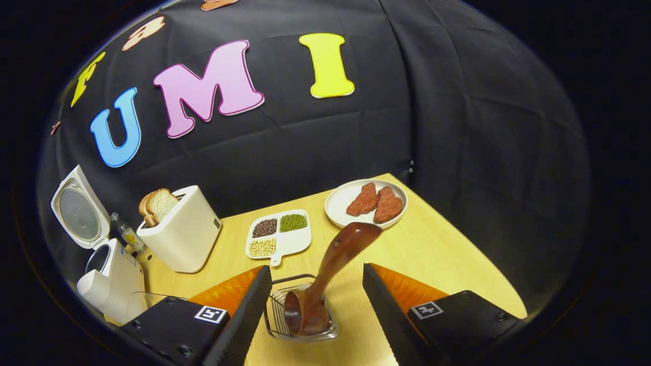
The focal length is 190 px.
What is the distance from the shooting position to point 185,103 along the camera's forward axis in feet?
1.403

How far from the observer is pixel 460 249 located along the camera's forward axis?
0.258 m

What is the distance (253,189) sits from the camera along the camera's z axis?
0.634 meters

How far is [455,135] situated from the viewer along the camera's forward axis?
1.965ft

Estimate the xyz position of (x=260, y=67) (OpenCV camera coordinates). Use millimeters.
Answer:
(-204, -431, 470)

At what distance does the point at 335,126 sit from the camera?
641 millimetres

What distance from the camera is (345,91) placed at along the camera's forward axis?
597 millimetres

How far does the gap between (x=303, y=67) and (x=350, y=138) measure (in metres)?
0.344

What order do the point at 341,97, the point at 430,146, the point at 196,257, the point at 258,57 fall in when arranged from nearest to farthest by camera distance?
1. the point at 196,257
2. the point at 258,57
3. the point at 341,97
4. the point at 430,146

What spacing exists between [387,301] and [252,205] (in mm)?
654

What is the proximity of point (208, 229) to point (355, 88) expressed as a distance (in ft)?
2.336

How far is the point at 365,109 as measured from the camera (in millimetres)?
652

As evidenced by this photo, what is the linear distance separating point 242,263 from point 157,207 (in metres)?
0.250

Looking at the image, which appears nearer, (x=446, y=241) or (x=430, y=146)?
(x=446, y=241)

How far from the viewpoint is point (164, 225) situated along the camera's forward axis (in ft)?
0.873

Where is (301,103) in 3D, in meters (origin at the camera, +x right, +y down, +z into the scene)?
(-0.078, -0.302, 0.566)

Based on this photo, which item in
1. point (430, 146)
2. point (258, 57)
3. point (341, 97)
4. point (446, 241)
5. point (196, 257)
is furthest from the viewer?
point (430, 146)

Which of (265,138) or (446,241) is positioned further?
(265,138)

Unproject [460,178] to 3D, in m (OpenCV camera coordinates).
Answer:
(0.573, -0.027, 0.637)

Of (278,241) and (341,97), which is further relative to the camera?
(341,97)

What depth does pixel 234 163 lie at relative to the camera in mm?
575

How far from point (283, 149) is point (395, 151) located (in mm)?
486

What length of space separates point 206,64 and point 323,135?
51.7 centimetres
